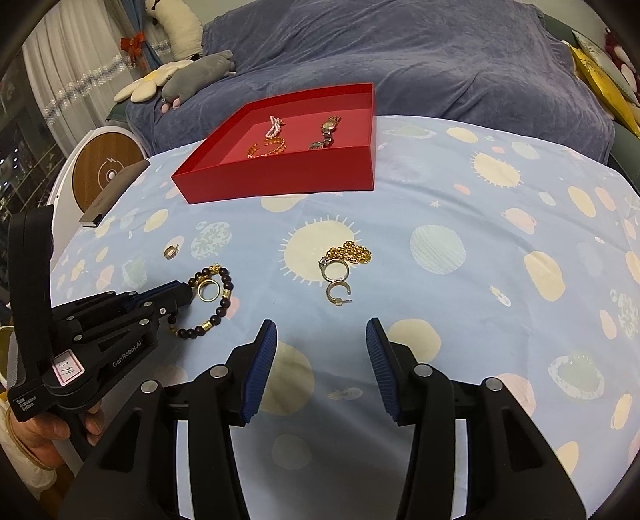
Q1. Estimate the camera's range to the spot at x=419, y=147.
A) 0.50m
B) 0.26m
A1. B

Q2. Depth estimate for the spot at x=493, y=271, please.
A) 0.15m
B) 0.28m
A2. A

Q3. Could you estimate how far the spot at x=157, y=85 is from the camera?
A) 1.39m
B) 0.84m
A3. B

